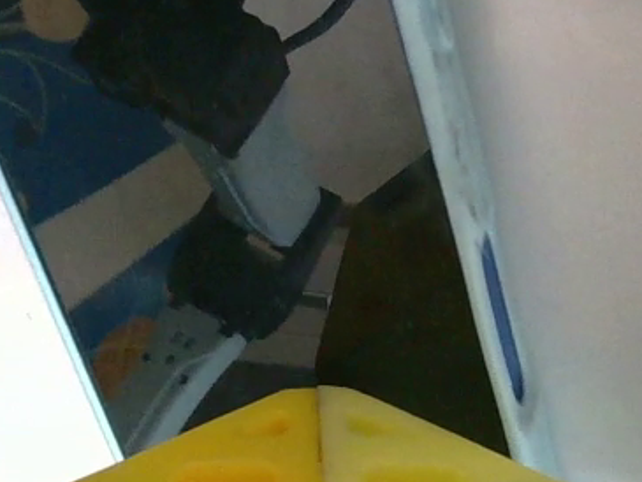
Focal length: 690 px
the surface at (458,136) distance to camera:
8.0 cm
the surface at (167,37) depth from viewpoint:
9.4 cm
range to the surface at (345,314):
10.1 cm
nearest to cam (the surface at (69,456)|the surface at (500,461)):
the surface at (500,461)
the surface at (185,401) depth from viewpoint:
11.9 cm
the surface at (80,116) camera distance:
10.5 cm
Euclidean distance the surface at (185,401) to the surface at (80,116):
5.0 cm
